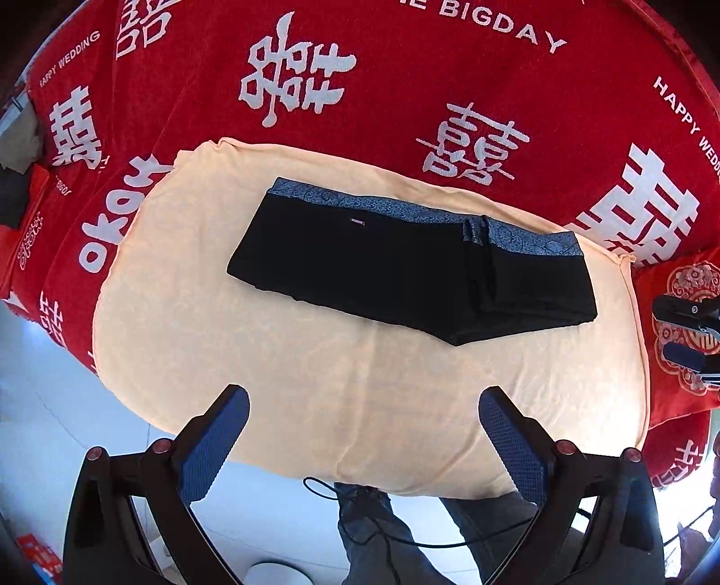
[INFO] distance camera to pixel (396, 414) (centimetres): 31.8
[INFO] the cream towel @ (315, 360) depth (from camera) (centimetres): 33.5
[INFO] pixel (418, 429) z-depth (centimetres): 31.3
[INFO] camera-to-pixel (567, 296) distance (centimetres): 33.5
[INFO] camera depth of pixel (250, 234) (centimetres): 34.3
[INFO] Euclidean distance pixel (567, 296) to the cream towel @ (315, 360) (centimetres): 37.3
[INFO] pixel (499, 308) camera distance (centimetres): 33.0
